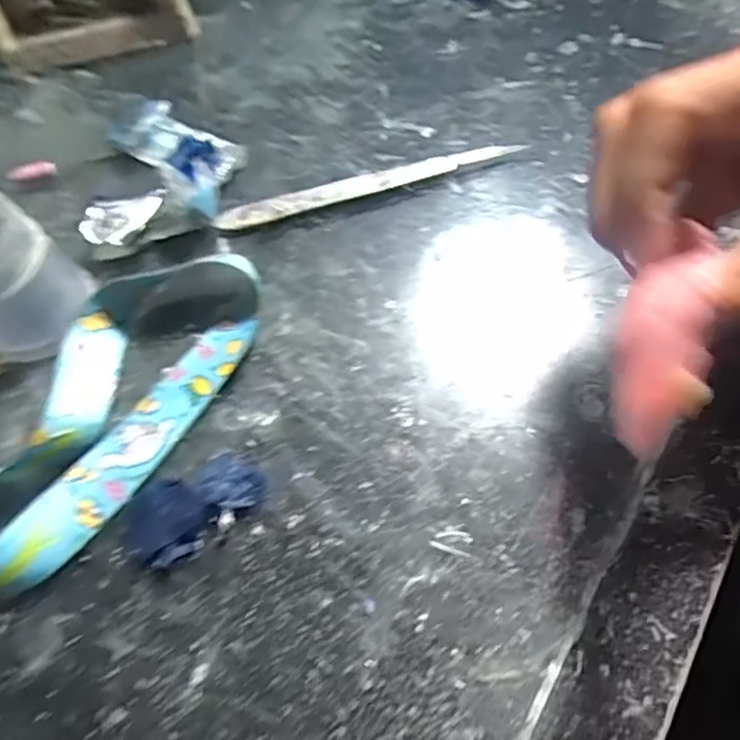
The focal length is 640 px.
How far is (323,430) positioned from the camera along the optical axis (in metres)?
0.224

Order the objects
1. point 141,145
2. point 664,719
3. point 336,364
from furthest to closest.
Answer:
point 141,145, point 336,364, point 664,719

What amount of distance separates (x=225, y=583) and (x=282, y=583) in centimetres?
1.8

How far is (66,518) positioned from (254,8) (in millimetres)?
267

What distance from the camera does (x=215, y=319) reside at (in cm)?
24.3

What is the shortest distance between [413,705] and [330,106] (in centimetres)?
24.7

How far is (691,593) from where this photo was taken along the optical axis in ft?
0.642

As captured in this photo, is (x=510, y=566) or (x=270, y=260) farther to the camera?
(x=270, y=260)

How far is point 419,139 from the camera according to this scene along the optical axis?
0.926 ft

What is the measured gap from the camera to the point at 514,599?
0.641 feet

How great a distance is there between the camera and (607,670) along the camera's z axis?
18.8 cm

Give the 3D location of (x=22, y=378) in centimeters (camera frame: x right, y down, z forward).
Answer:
(-13.0, 0.3, 23.8)

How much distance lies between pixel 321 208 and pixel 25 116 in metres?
0.157

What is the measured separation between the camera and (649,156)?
156mm

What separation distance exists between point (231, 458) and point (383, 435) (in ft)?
0.172

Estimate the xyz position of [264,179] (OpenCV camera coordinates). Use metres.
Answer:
(-0.046, -0.083, 0.278)

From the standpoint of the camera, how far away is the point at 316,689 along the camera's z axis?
0.617ft

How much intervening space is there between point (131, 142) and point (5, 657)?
205 mm

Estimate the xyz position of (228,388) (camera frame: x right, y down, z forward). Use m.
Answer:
(-0.051, 0.007, 0.231)

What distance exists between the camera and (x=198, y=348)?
0.238 metres

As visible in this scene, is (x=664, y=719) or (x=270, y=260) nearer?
(x=664, y=719)

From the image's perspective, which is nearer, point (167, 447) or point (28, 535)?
point (28, 535)

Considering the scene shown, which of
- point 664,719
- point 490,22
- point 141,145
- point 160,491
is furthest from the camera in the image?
point 490,22
